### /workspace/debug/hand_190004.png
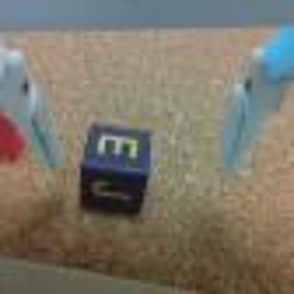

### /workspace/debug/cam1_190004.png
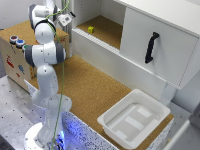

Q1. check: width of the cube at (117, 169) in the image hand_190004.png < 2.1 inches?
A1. Yep.

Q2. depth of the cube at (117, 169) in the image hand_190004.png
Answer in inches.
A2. 7.3

